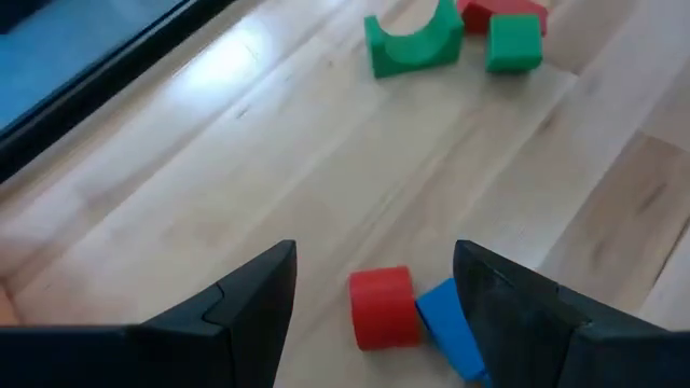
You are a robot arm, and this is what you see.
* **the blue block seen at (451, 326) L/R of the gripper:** Right.
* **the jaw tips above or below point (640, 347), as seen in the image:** Above.
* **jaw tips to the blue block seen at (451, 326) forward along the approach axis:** 2.7 centimetres.
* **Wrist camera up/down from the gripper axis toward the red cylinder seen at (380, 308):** Down.
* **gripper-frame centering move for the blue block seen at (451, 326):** Right 3.5 centimetres, then down 4.9 centimetres.
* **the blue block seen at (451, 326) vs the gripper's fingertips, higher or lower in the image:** Lower.
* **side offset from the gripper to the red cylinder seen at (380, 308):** Right 0.5 centimetres.
